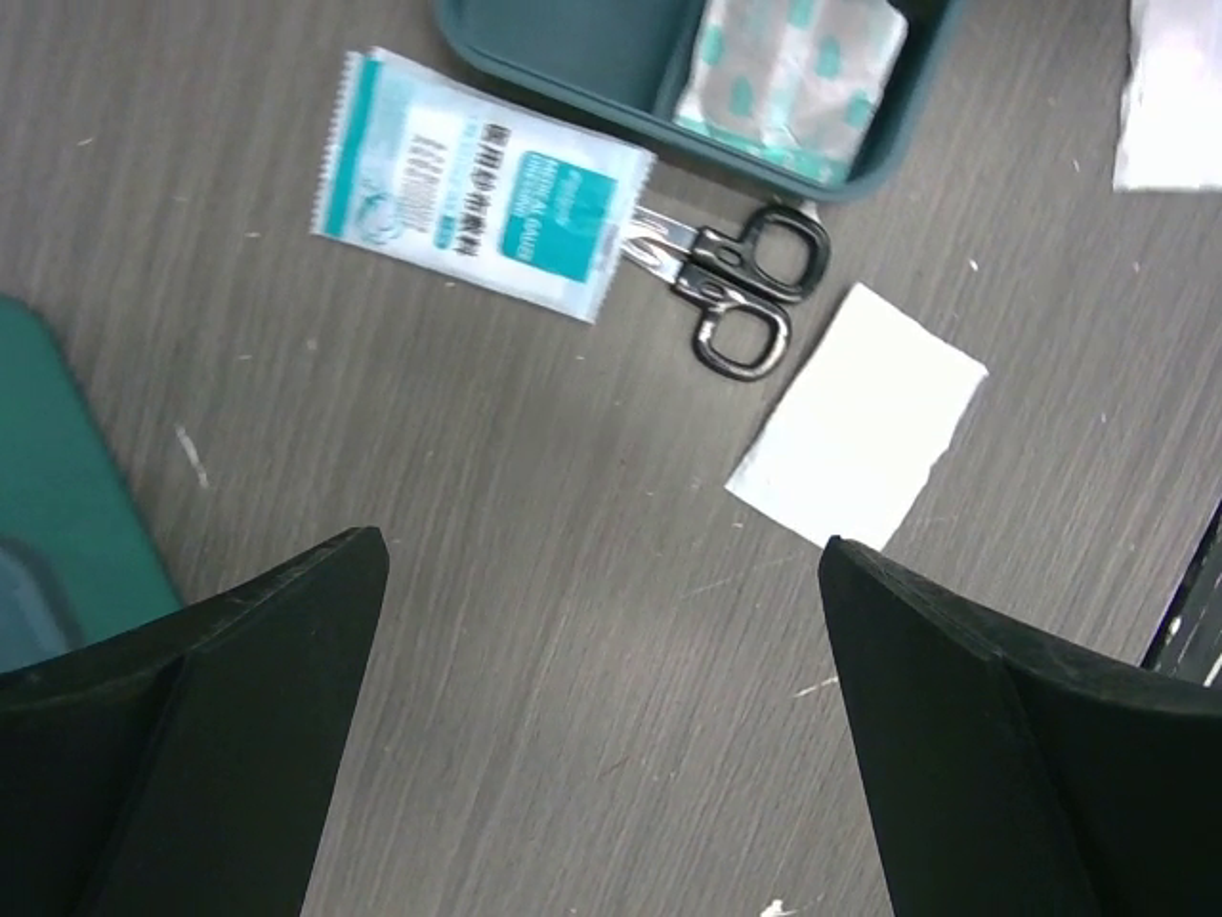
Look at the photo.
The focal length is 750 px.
Question: How far does the camera sit from the blue-and-white packet at pixel [478, 190], in cm? No need to be exact. Write numbers in words.
Answer: twenty-five centimetres

Question: Would a 3 centimetres slot accommodate the blue-and-white packet at pixel [478, 190] widthwise?
Answer: no

Question: What's the biggest dimension of the blue-and-white packet at pixel [478, 190], in cm? No need to be exact. Write numbers in words.
Answer: ten centimetres

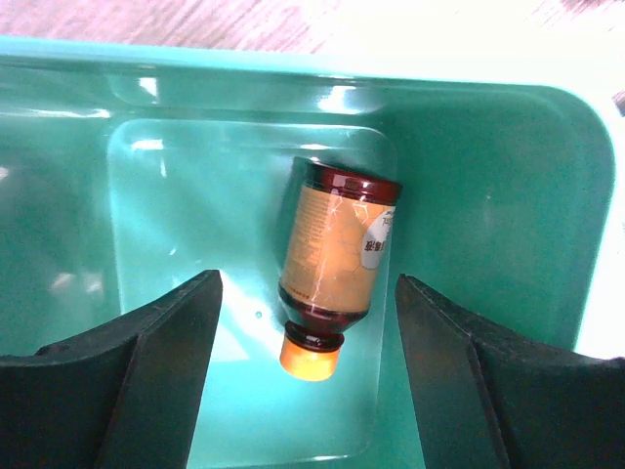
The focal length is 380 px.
Question: How far does the camera sit from the orange cap at pixel [309, 365], in cm? No need to be exact. Write numbers in words.
Answer: eighteen centimetres

Question: Would a 7.6 centimetres slot accommodate the brown bottle at pixel [346, 207] widthwise?
Answer: yes

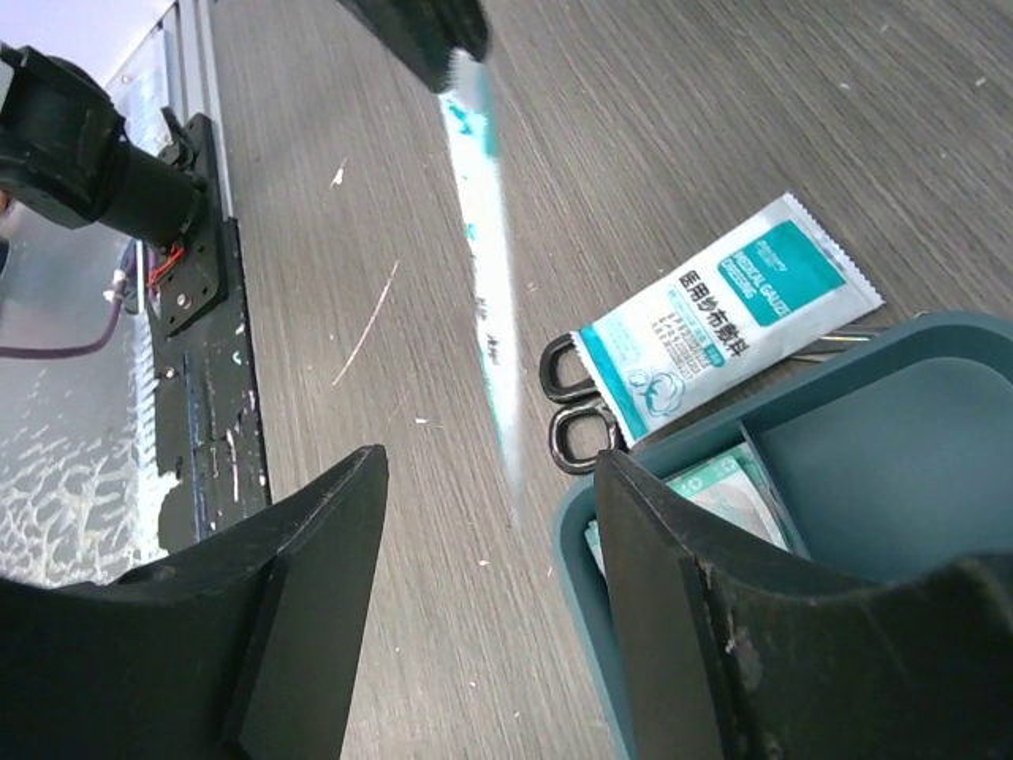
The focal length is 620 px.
Question: How far does the camera sit from the medical dressing packet at pixel [776, 285], in cm? No need to be exact. Write numbers in words.
Answer: twenty-three centimetres

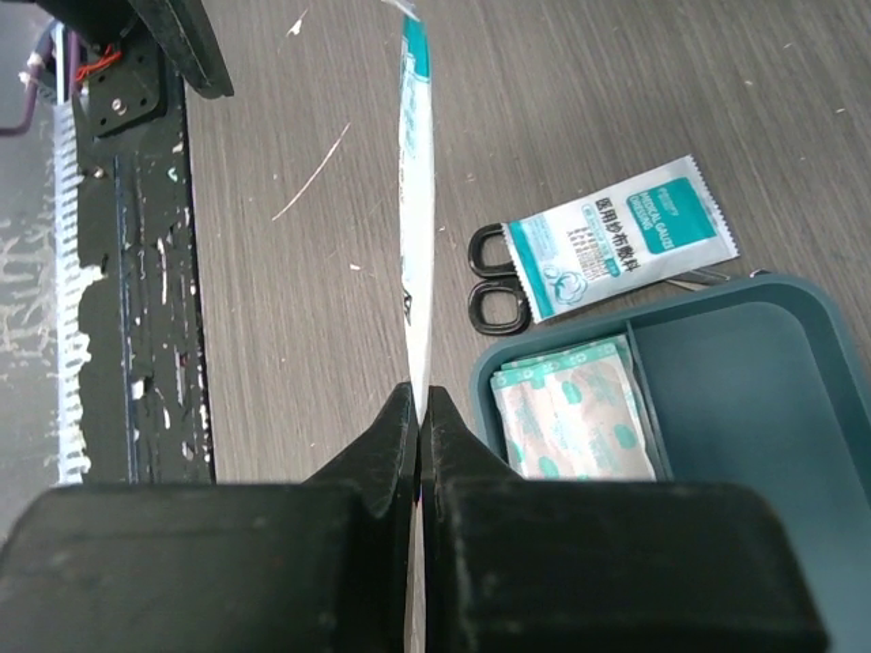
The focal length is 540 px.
Question: How far does the camera sit from the tray at pixel [754, 387], in cm? No need to be exact. Write numbers in words.
Answer: twenty-four centimetres

